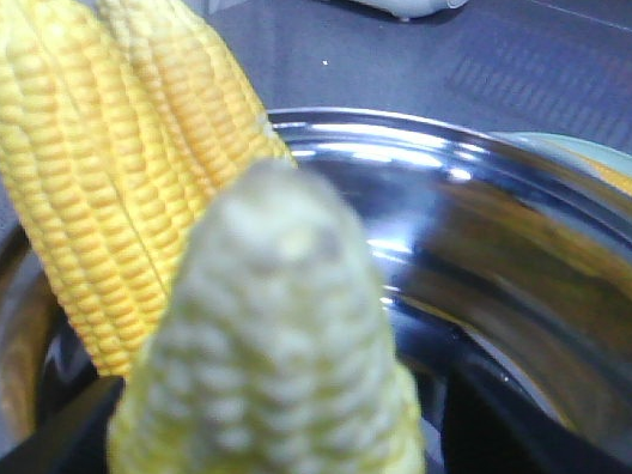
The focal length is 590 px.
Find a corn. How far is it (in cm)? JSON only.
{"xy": [105, 195], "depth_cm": 15.1}
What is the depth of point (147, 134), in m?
0.159
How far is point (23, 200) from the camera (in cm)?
15.3
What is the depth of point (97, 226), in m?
0.153
